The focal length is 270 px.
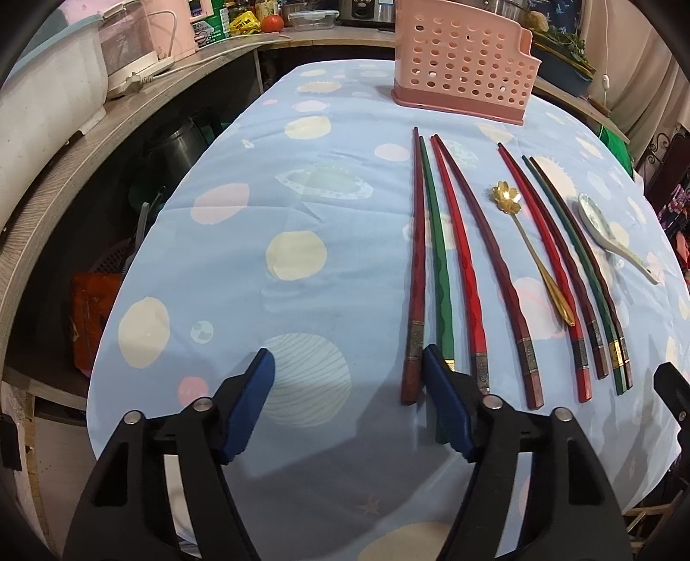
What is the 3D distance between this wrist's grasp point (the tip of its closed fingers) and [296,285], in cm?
4.3

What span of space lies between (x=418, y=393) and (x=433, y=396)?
0.014 m

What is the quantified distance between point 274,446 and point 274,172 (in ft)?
0.614

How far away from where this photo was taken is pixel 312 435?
104 millimetres

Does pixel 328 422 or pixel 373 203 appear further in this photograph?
pixel 373 203

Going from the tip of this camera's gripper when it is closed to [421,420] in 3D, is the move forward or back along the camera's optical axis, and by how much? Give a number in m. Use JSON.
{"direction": "back", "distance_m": 0.025}

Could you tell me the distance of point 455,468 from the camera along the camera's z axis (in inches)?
3.62

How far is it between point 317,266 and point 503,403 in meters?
0.114

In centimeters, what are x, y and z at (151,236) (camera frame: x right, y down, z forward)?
(-15.5, -3.5, 16.7)

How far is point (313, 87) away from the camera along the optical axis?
0.304 metres

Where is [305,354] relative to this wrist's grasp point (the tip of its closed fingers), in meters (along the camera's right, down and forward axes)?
(-0.019, 0.001, -0.007)

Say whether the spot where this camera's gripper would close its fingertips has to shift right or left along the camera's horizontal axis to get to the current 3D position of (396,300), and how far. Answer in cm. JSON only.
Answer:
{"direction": "right", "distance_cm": 2.7}

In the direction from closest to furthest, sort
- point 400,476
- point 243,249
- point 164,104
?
point 400,476 < point 243,249 < point 164,104

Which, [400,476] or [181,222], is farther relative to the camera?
[181,222]

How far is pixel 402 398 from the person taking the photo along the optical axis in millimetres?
112

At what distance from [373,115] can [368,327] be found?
22.9cm

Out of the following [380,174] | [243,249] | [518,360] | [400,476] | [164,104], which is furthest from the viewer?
[164,104]

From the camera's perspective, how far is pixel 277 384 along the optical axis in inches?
4.55

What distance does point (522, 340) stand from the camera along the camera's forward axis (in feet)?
0.393

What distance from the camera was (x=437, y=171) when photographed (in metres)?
0.193

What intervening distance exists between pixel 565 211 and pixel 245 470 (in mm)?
297

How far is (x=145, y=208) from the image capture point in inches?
13.65

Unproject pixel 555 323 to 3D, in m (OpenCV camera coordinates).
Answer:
(0.130, 0.027, 0.125)

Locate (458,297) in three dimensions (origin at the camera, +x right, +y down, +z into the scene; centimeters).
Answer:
(6.2, 1.0, 13.7)

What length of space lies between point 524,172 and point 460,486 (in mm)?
260

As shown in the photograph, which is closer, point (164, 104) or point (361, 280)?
point (361, 280)

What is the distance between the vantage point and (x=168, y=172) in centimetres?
41.2
